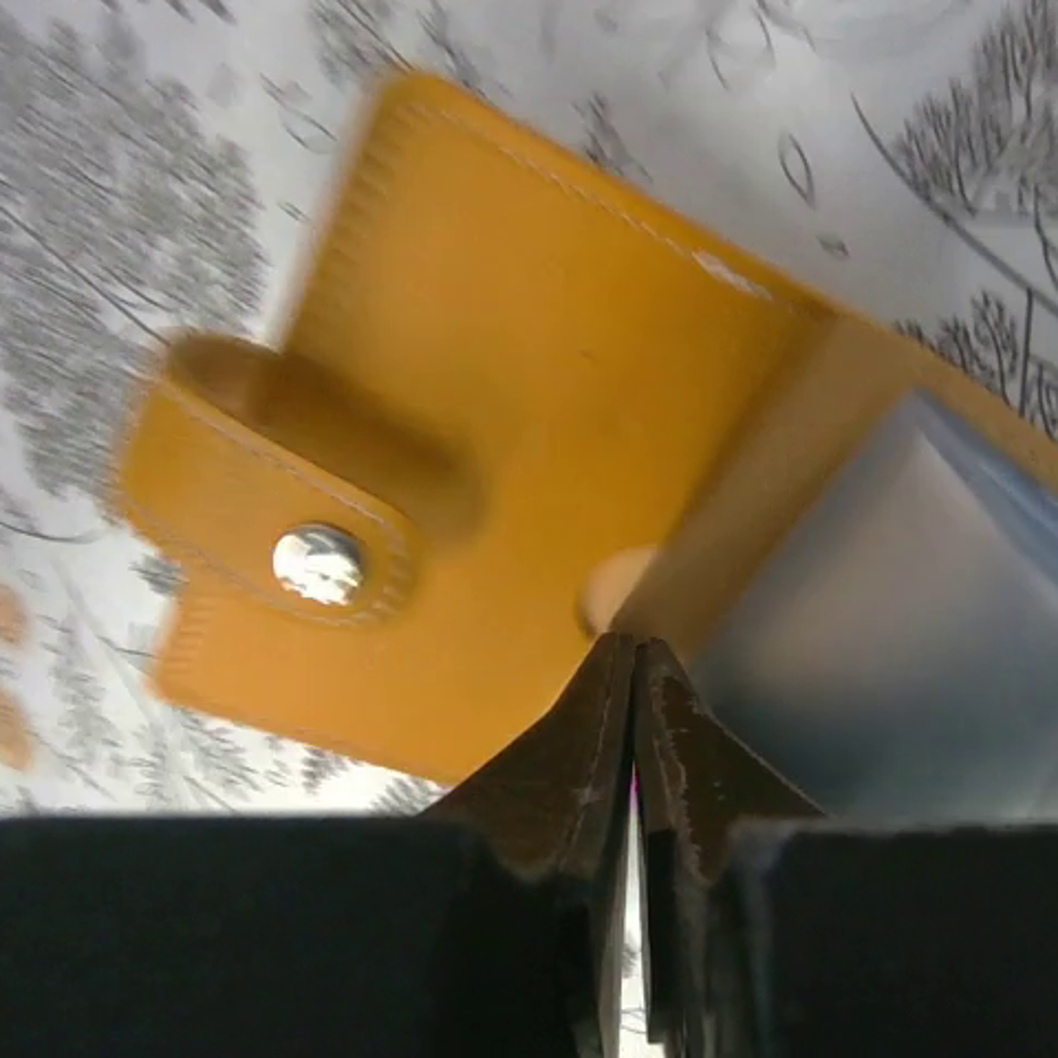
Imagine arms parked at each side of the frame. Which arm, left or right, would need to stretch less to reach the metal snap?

Left

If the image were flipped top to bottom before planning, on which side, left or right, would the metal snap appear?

Left

